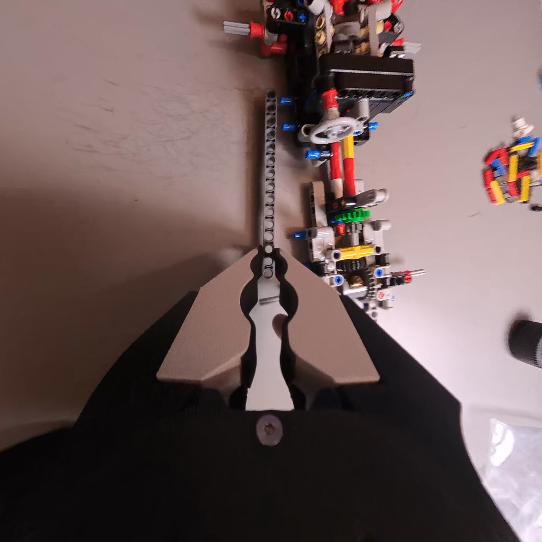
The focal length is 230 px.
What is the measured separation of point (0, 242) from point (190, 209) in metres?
0.101

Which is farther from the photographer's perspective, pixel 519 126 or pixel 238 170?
pixel 519 126

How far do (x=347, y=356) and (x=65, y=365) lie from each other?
0.541ft

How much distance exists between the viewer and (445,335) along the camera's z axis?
213 millimetres

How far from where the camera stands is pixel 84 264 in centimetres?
13.6

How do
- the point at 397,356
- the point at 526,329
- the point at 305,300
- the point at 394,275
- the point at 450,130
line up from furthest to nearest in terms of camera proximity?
1. the point at 526,329
2. the point at 450,130
3. the point at 394,275
4. the point at 305,300
5. the point at 397,356

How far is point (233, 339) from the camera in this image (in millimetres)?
75

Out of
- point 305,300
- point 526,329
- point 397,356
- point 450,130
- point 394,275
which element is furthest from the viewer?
point 526,329

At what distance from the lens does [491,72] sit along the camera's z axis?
19.7cm

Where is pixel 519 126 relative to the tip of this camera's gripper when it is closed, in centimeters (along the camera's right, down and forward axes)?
(22.4, -11.6, 5.2)

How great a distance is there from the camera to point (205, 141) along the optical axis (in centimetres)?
14.7

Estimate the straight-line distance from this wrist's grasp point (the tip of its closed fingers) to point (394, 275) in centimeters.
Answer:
9.1

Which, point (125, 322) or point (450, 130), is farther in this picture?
point (450, 130)

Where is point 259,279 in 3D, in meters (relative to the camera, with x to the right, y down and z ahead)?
(-0.008, 0.006, 0.165)

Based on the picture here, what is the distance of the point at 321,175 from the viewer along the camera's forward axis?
168 millimetres

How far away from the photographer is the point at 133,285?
144mm

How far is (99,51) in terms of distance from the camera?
128 mm

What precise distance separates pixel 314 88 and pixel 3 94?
16.4 cm

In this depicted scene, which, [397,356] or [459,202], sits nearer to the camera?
[397,356]

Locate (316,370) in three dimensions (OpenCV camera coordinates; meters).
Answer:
(0.013, 0.029, 0.066)

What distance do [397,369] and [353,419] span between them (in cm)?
2.4

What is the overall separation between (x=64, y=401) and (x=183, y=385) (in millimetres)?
136

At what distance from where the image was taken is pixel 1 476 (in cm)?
12.2

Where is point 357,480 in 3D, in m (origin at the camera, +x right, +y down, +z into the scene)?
(0.016, 0.039, 0.043)

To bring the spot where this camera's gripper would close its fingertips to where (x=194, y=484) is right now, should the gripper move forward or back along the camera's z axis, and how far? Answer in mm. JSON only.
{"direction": "back", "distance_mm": 111}

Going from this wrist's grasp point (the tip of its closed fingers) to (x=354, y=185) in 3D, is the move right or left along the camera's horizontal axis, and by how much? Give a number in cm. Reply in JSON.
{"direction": "right", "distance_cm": 5.4}

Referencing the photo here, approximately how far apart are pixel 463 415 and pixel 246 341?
28.2cm
